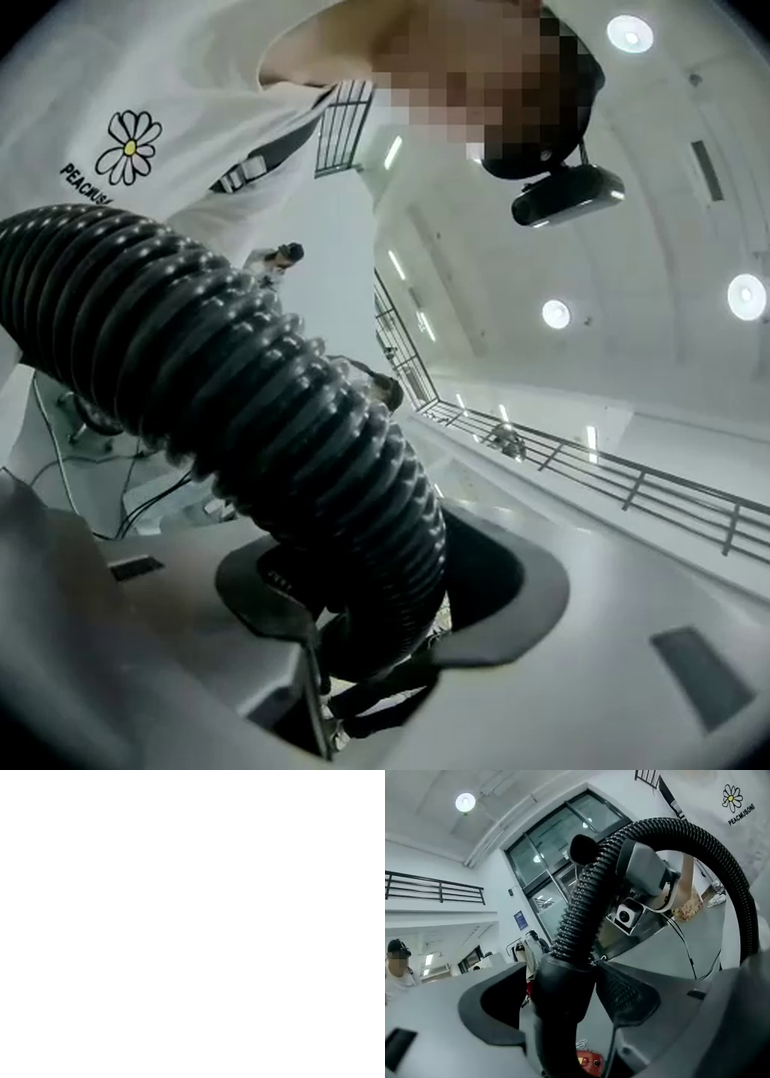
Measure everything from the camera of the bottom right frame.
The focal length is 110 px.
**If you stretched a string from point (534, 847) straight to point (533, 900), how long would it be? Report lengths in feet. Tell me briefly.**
Estimated: 5.3 feet.

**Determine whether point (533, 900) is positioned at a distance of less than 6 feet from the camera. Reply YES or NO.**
NO.

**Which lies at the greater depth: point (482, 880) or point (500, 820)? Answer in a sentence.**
The farther one is point (482, 880).

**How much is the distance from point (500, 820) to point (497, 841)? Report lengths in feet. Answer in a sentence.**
They're about 2.4 feet apart.

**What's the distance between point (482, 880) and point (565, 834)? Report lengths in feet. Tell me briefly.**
roughly 10.1 feet

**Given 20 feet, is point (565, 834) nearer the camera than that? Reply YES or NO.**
YES.

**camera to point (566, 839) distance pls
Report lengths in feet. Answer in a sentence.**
It's about 8.5 feet away.

